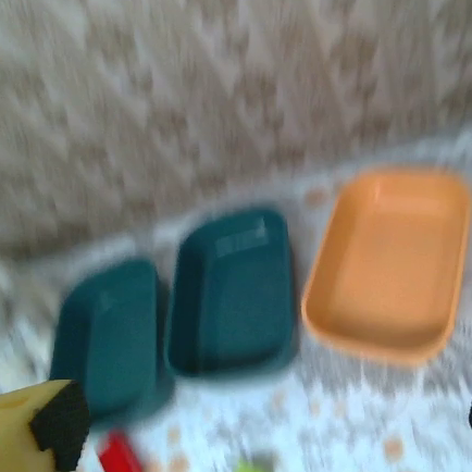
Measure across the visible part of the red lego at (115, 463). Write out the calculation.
Real size ≈ 3.9 cm
Endpoints: (104, 469), (135, 454)
Size in the image = √((135 − 104)² + (469 − 454)²) = 34 px
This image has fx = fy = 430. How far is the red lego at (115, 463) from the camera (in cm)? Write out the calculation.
Distance from the camera = focal length × real size ÷ size in the image = 430 × 3.9 ÷ 34 = 49.3 cm
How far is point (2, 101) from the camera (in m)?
0.577
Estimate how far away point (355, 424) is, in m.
0.455
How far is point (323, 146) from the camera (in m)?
0.688
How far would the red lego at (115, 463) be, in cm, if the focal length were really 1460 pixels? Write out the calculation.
Distance from the camera = focal length × real size ÷ size in the image = 1460 × 3.9 ÷ 34 = 167.5 cm
